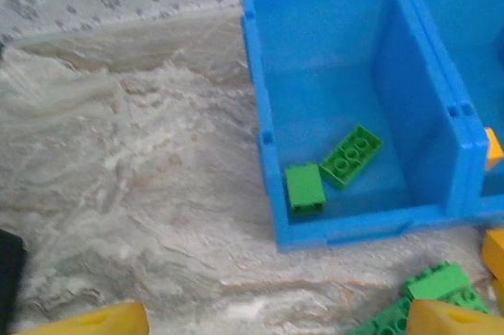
Suppose a robot drags the blue tray near [348, 52] a little to the left. Relative to the image, is that away from the centre or toward the centre? Toward the centre
Suppose the blue tray near [348, 52] gets bumped rightward in the photo. Does that move it toward the centre? No
Taking rightward in the camera view as positive, is the sideways position of the small green brick near [445, 277] minus that of the gripper negative or positive? Positive
